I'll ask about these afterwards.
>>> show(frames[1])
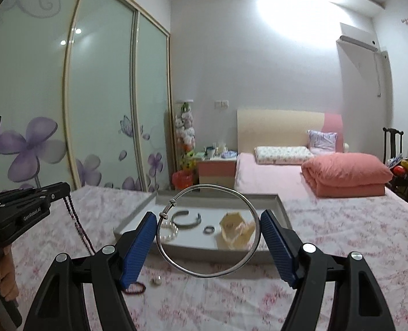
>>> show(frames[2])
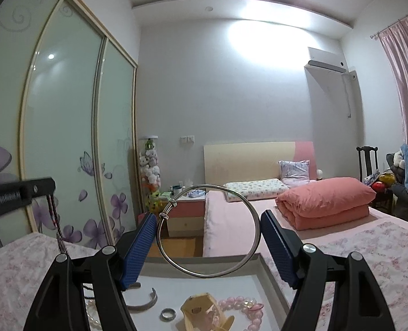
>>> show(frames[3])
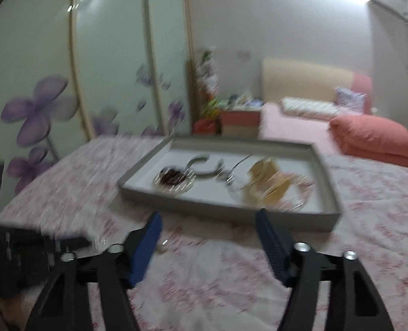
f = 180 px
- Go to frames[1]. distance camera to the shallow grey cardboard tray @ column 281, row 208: 0.36 m
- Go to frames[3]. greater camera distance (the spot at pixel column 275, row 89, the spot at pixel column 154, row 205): The spot at pixel column 275, row 89
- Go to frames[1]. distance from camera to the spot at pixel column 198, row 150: 2.35 m
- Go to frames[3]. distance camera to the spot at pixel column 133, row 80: 1.21 m
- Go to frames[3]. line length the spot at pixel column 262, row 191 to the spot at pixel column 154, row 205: 0.16 m
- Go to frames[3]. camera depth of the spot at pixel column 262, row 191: 0.25 m
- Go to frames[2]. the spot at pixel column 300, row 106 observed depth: 2.06 m
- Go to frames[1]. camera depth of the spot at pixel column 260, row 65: 1.91 m
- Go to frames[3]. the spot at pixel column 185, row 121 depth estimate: 2.07 m
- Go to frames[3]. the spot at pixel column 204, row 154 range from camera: 0.38 m
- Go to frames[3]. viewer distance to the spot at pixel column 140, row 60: 1.21 m
